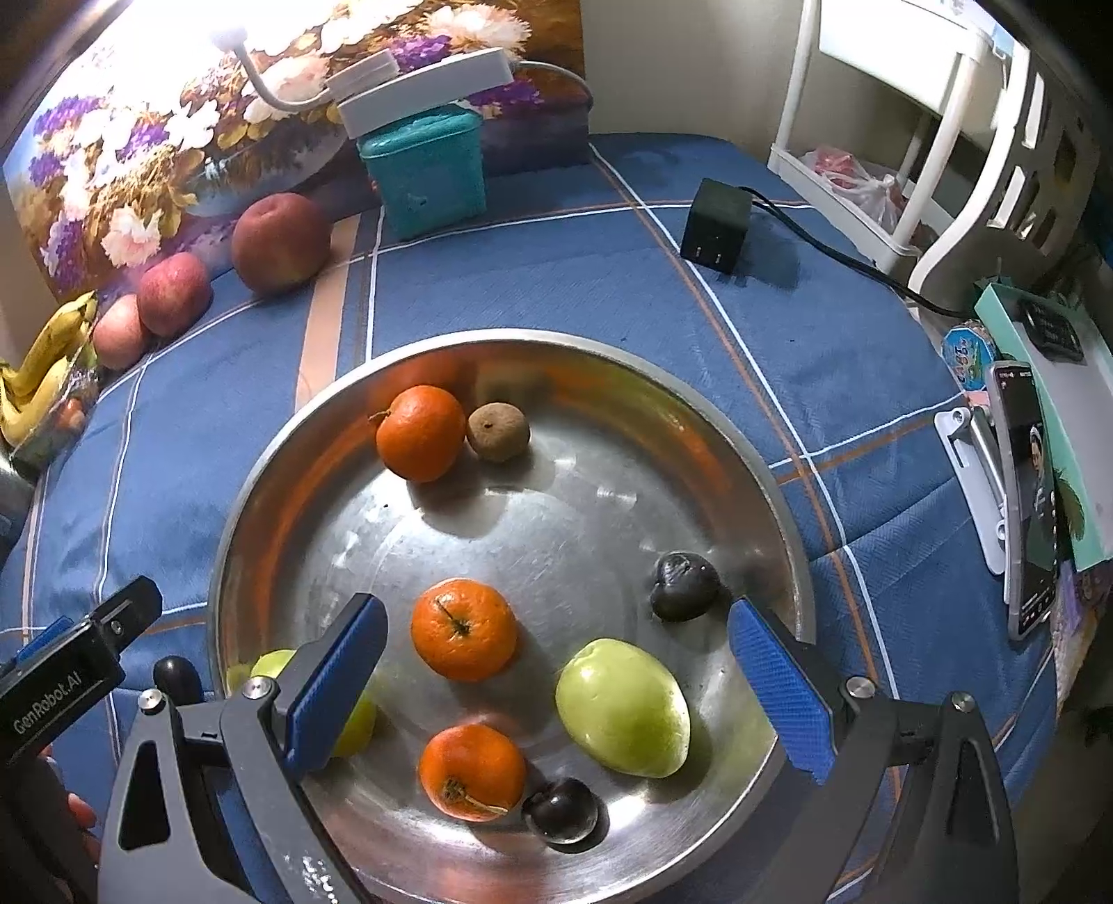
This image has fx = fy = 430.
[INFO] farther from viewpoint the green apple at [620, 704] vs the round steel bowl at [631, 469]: round steel bowl
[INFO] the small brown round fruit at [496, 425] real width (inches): 1
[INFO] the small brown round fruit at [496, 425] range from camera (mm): 169
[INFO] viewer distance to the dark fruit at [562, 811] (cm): 11
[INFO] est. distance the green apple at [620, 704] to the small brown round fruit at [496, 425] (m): 0.11
